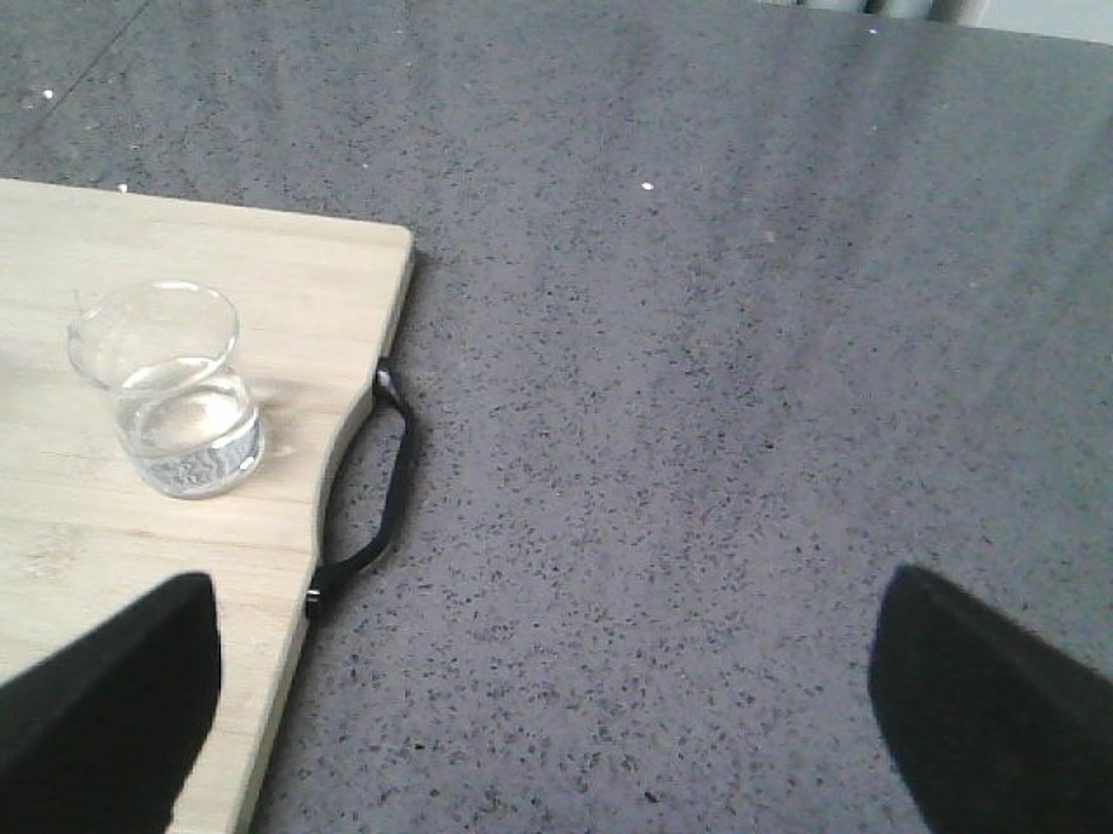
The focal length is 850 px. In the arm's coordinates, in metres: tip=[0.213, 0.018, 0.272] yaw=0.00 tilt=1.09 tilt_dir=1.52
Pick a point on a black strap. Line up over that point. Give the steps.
Black strap: pixel (331, 577)
Going straight down, the gripper lands: below the picture
Offset right in the picture: about -0.063 m
Offset up in the picture: about 0.092 m
Picture right, in the arm's axes = (cos(yaw), sin(yaw)) = (cos(0.00), sin(0.00)) = (1.000, 0.000)
Picture up, in the arm's axes = (-sin(yaw), cos(yaw)) = (0.000, 1.000)
Move = offset right * picture right + offset up * picture up = -0.063 * (1.000, 0.000) + 0.092 * (0.000, 1.000) = (-0.063, 0.092) m
Goal = tip + move = (0.213, 0.018) + (-0.063, 0.092) = (0.150, 0.110) m
Distance to move = sqrt((-0.063)^2 + 0.092^2) = 0.112 m
Lined up to begin with (within 0.02 m)? 0.112 >= 0.02, so no
